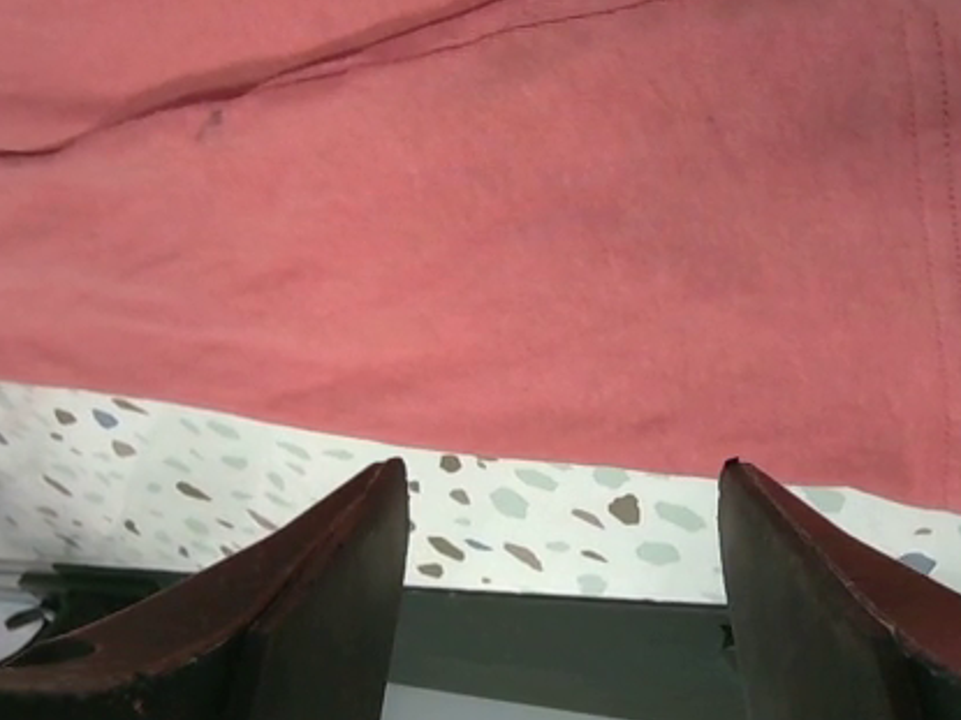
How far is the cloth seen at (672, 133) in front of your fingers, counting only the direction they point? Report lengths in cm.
7.8
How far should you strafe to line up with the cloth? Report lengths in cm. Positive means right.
2.3
